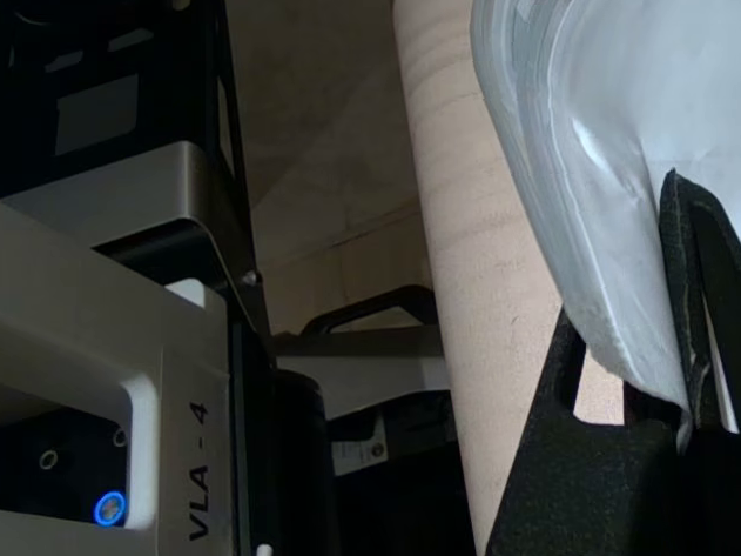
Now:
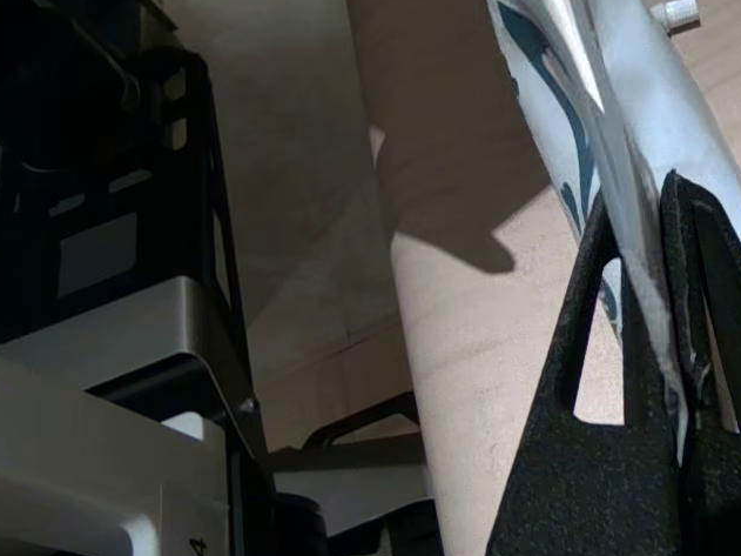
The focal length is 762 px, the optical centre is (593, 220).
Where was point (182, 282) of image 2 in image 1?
[185, 147]
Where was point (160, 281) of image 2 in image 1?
[161, 145]
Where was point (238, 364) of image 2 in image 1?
[241, 236]
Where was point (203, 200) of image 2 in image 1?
[208, 65]
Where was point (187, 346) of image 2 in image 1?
[189, 211]
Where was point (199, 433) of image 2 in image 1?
[200, 300]
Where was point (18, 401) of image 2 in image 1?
[13, 247]
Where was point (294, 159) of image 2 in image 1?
[298, 46]
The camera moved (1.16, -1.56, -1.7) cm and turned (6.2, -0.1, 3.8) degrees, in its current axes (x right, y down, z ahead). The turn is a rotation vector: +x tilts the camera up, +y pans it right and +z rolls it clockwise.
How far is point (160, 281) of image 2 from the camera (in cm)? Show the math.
Match in image 1: (161, 145)
Lens distortion: small
Corrected for the turn = (161, 145) rotated by (-6.2, 0.1, -3.8) degrees = (163, 256)
Parallax in y = 256 − 281 = -25 px
Pixels from centre = 256 − 220 = 36 px
Depth = (focal length × move down − pixels from centre × move ahead) / parallax = (762 × (-1.56) − 36 × (-1.7)) / (-25) = (-1188.72 − (-61.2)) / (-25) = -1127.52 / (-25) = 45.1 cm
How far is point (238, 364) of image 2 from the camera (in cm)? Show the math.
Match in image 1: (241, 236)
Lens distortion: small
Corrected for the turn = (241, 236) rotated by (-6.2, 0.1, -3.8) degrees = (244, 342)
Parallax in y = 342 − 364 = -22 px
Pixels from centre = 342 − 220 = 122 px
Depth = (focal length × move down − pixels from centre × move ahead) / parallax = (762 × (-1.56) − 122 × (-1.7)) / (-22) = (-1188.72 − (-207.4)) / (-22) = -981.32 / (-22) = 44.6 cm
